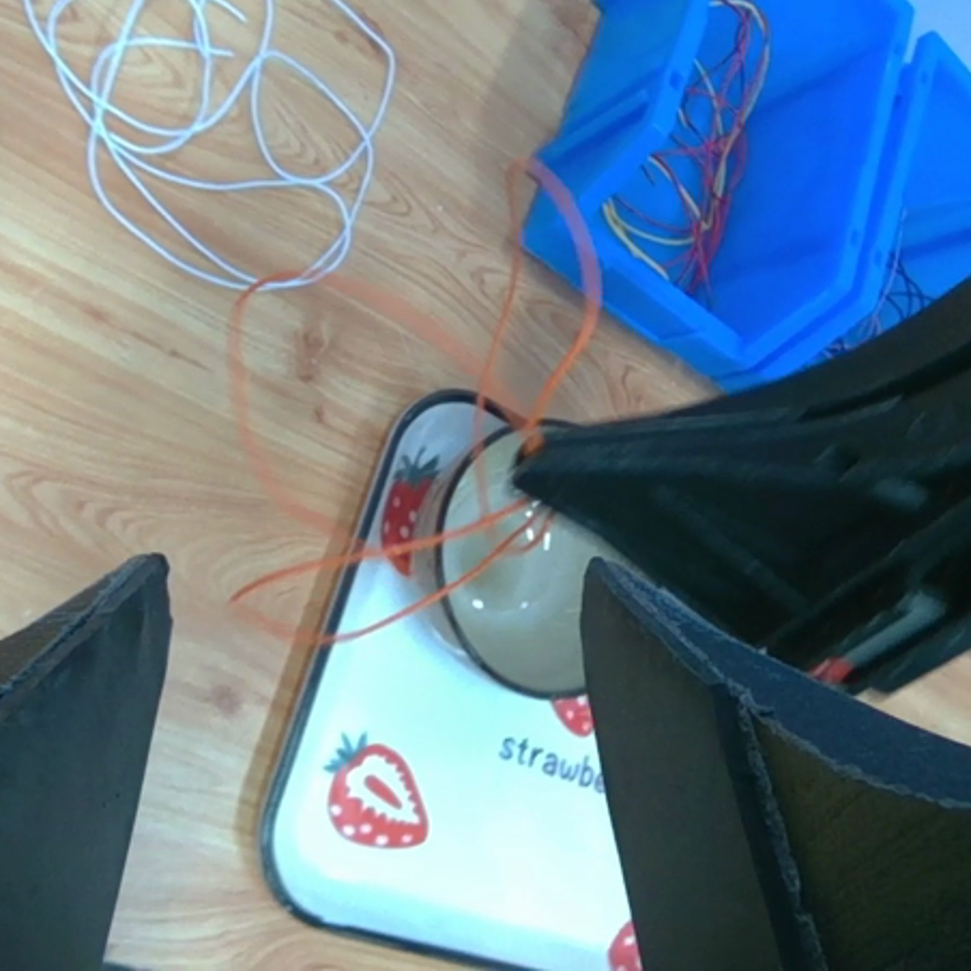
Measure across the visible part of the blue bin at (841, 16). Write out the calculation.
Actual size ≈ 17.5 cm
Edges: (564, 118), (876, 175)
Size in pixels = √((876 − 564)² + (175 − 118)²) = 317 px
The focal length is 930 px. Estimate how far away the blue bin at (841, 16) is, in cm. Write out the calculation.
Depth = focal length × actual size ÷ size in pixels = 930 × 17.5 ÷ 317 = 51.3 cm
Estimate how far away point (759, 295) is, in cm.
53.1
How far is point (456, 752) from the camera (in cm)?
46.9
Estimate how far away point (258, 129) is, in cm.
45.5
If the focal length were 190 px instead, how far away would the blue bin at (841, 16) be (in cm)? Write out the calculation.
Depth = focal length × actual size ÷ size in pixels = 190 × 17.5 ÷ 317 = 10.5 cm
